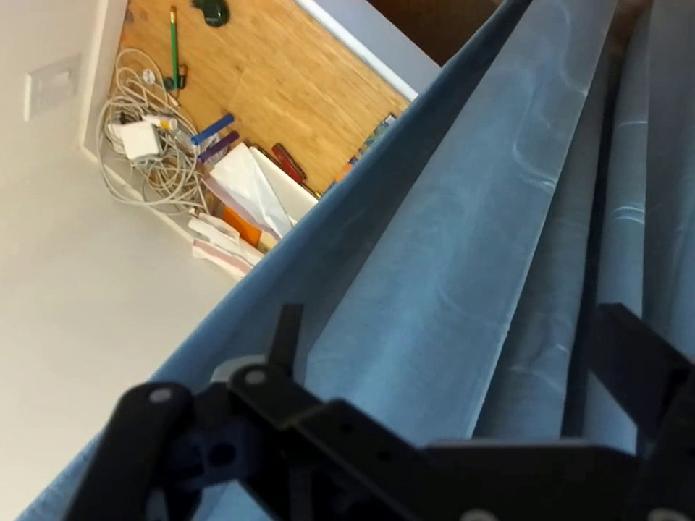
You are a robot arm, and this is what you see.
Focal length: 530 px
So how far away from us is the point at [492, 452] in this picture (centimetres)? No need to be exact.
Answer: ~9 centimetres
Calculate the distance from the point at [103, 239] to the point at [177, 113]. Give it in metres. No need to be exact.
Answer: ~0.29 metres
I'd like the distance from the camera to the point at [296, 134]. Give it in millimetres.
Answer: ~971 millimetres
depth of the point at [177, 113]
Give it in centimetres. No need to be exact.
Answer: ~103 centimetres
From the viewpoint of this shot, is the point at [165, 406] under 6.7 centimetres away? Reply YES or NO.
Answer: NO
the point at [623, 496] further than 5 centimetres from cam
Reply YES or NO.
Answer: YES
